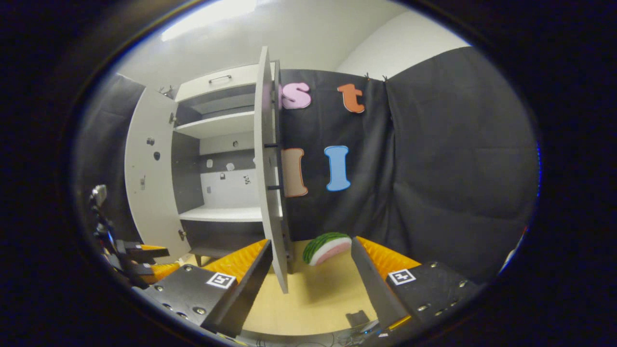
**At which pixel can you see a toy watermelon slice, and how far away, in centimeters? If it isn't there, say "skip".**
328,248, 73.0 cm

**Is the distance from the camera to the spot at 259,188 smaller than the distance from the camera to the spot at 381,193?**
yes

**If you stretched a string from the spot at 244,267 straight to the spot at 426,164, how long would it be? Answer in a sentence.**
Measured in 3D, the distance from the spot at 244,267 to the spot at 426,164 is 102.3 cm.

